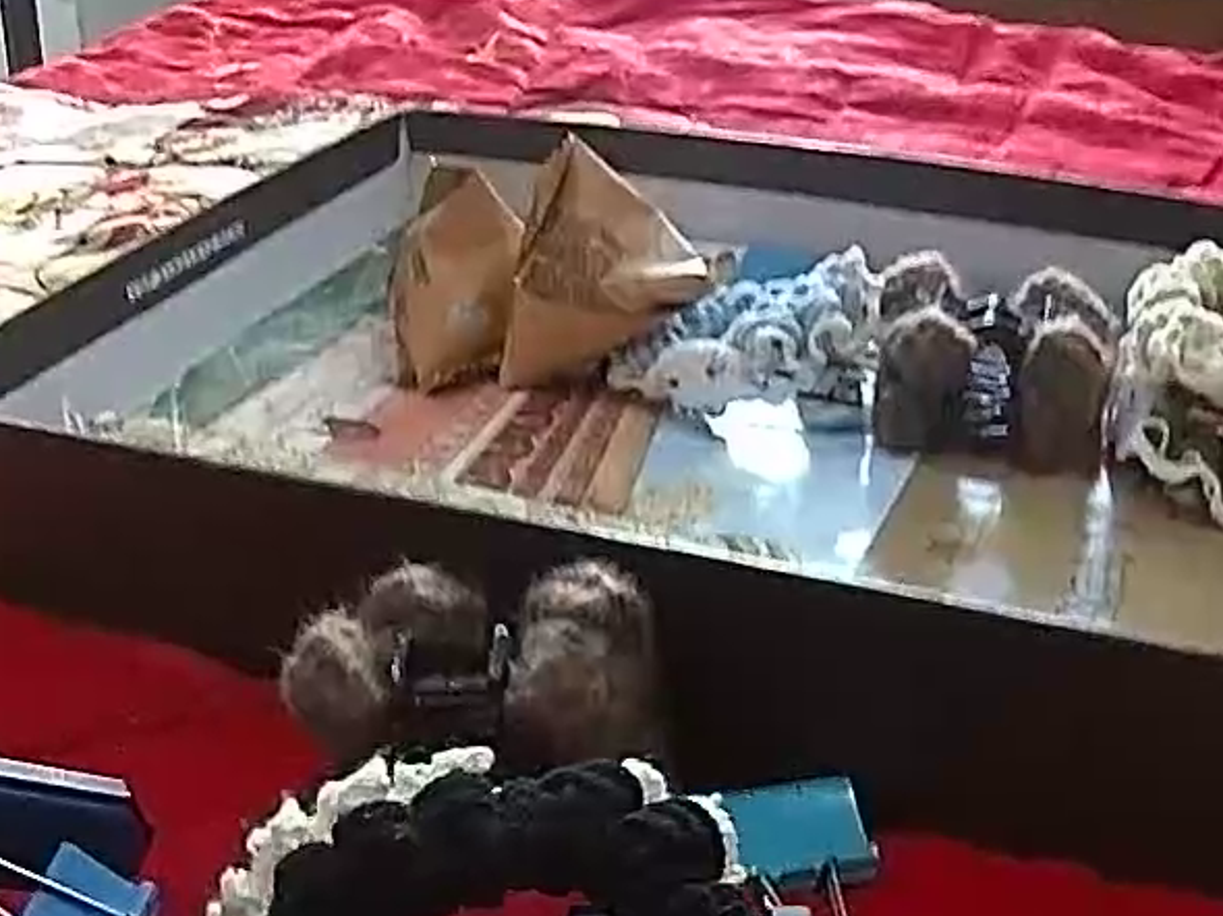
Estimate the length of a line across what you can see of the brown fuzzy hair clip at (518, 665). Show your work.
True size ~ 5.3 cm
Edges: (282, 668), (655, 664)
Size in the image = sqrt((655 - 282)**2 + (668 - 664)**2) = 373 px
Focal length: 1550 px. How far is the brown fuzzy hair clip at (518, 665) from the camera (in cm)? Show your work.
Depth = focal length * true size / size in the image = 1550 * 5.3 / 373 = 22.0 cm
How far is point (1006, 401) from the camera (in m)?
0.326
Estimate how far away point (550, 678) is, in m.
0.212
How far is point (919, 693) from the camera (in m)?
0.223
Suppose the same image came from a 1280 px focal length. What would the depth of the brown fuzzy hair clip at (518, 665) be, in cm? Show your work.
Depth = focal length * true size / size in the image = 1280 * 5.3 / 373 = 18.2 cm
